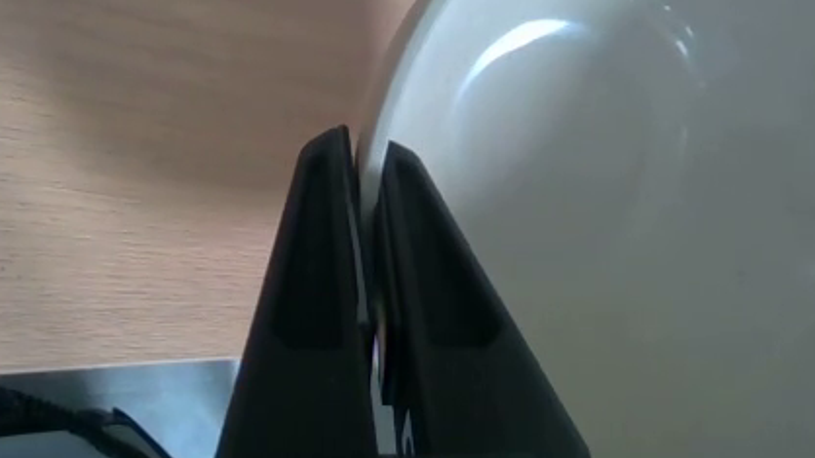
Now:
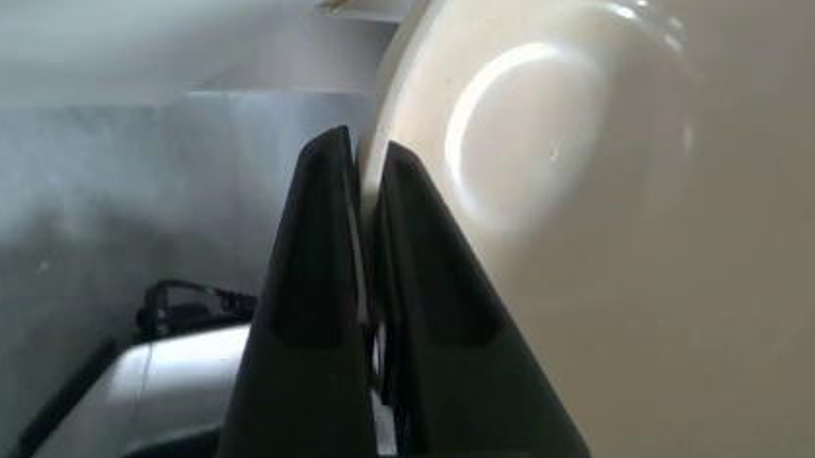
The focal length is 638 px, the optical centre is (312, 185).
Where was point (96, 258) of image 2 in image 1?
out of view
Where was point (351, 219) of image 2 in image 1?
on the gripper
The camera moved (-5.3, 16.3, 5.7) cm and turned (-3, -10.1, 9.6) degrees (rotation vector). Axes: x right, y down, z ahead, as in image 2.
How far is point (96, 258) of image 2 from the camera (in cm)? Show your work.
Match in image 1: out of view, so can't triangulate
Estimated depth ≈ 78.3 cm
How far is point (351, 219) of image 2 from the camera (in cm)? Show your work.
Match in image 1: it moves with the camera, so can't triangulate
Estimated depth ≈ 9.7 cm
